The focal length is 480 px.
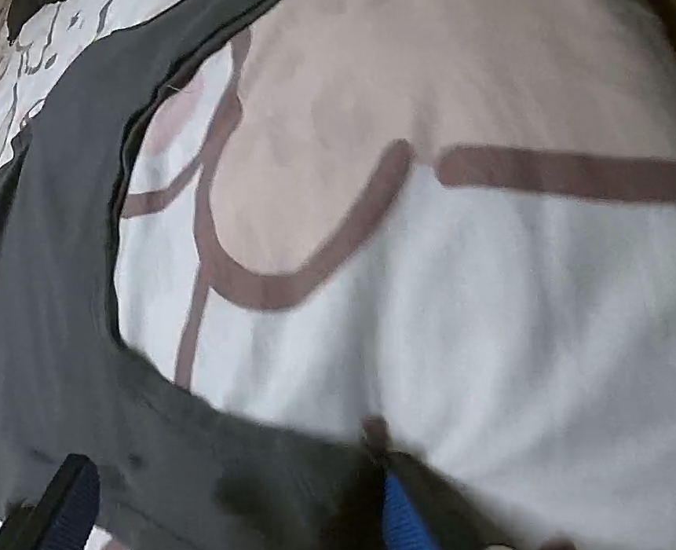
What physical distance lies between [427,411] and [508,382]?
2.0 cm

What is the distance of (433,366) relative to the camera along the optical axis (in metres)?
0.108

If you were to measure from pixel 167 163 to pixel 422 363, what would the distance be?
0.476ft

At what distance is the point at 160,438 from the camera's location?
0.150 m

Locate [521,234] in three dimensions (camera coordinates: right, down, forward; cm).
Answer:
(4.2, -1.0, 10.5)

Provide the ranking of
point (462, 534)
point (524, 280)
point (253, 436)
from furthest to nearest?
point (253, 436) > point (524, 280) > point (462, 534)

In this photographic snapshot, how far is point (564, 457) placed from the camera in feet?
0.285

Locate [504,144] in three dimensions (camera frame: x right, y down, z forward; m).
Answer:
(0.043, -0.033, 0.114)

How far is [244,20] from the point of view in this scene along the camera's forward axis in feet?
0.628

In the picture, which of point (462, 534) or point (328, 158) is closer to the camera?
point (462, 534)

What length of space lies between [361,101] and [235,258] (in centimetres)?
6.5

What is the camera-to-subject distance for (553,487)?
0.285 ft

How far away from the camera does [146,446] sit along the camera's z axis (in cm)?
15.3

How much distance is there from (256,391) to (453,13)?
5.09 inches

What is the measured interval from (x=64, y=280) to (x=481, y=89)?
21.9 centimetres

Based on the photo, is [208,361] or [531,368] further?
[208,361]

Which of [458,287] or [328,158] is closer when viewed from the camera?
[458,287]

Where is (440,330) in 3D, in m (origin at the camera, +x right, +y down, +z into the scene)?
(0.024, 0.012, 0.110)

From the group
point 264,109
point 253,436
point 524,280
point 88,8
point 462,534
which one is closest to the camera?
point 462,534

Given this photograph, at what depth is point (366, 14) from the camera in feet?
0.499

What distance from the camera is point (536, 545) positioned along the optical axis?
0.282ft

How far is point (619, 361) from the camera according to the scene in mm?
86
